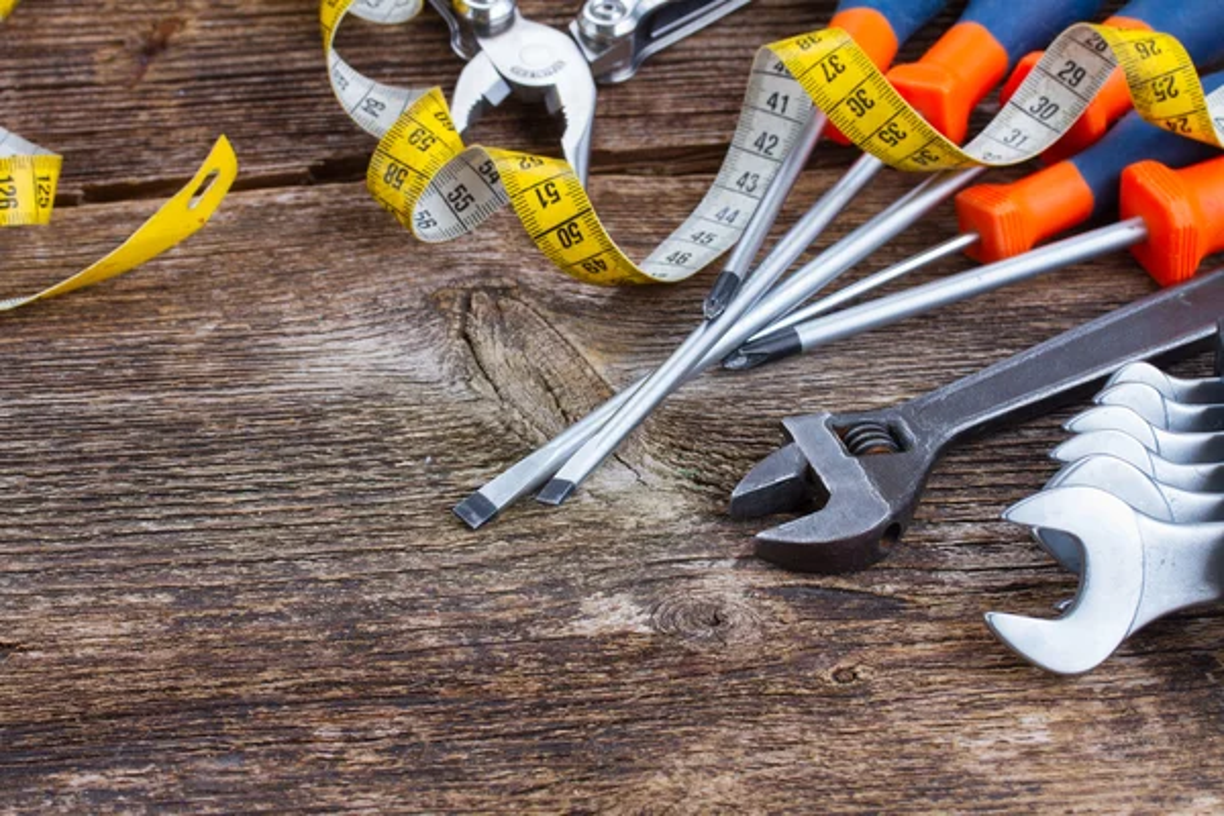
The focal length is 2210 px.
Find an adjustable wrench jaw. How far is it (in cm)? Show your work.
Position in the image: (839, 488)
Endpoints: (757, 535), (929, 445)
Size in pixels = √((929 - 757)² + (535 - 445)²) = 194 px
Real size ≈ 4.7 cm
Distance = focal length · real size / size in pixels = 2210 · 4.7 / 194 = 53.5 cm
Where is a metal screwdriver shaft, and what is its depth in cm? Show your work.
Position in the image: (590, 423)
Endpoints: (460, 517), (933, 178)
Size in pixels = √((933 - 460)² + (517 - 178)²) = 582 px
Real size ≈ 14.5 cm
Distance = focal length · real size / size in pixels = 2210 · 14.5 / 582 = 55.1 cm
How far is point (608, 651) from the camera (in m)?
0.53
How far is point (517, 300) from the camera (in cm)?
61.3
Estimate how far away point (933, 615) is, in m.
0.53
